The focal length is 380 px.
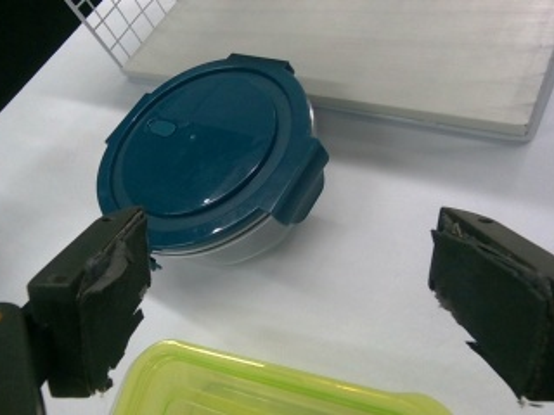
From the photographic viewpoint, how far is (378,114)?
0.280 metres

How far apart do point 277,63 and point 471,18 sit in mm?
157

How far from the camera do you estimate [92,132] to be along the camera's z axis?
39.3 centimetres

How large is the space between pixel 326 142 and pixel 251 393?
180 mm

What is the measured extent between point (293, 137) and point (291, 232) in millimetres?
76

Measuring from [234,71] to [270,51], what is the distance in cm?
9.7

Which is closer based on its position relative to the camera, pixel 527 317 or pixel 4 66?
pixel 527 317

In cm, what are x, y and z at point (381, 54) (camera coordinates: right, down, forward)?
(8.1, -11.9, 29.7)

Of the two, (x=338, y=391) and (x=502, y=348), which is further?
(x=338, y=391)

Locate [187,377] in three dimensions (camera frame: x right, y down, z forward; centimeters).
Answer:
(-4.9, 9.4, 20.5)

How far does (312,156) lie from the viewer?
0.658 ft

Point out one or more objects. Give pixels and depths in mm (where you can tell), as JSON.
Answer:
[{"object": "yellow-green lid", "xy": [238, 384]}, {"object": "container", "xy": [212, 156], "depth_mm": 221}]

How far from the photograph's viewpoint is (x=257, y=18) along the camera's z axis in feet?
1.232

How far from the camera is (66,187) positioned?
14.19 inches

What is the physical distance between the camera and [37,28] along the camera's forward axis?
1058 mm

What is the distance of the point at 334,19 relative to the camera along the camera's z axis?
1.098ft

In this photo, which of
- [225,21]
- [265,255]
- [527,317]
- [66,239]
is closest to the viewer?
[527,317]

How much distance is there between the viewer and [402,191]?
0.250 m
